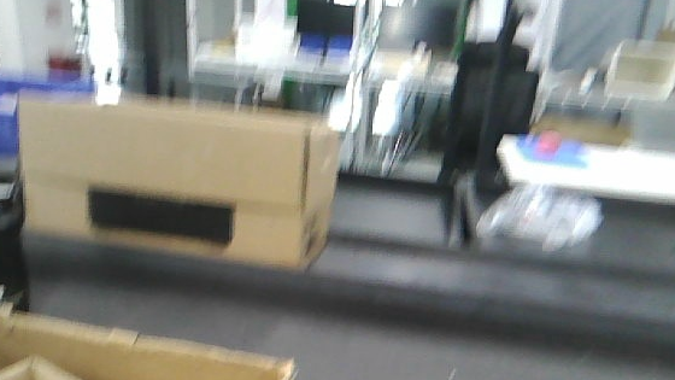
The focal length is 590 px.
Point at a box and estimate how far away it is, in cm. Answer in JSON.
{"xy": [205, 180], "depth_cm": 93.9}
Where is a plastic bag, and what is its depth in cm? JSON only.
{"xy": [549, 216], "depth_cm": 160.4}
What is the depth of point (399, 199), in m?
1.82
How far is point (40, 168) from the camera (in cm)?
97.8
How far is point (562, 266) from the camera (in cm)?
115.9
